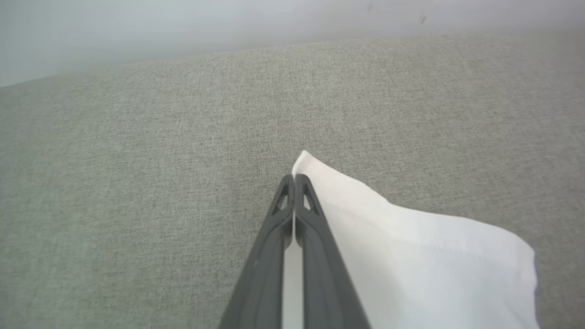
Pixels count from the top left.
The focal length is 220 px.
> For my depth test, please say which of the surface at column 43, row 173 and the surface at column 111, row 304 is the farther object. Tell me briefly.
It's the surface at column 43, row 173.
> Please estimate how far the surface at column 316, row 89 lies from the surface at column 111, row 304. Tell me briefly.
It comes to 6.6in.
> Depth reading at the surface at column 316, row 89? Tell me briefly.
It's about 6.1in away.
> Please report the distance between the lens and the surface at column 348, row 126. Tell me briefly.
That's 5.5in.
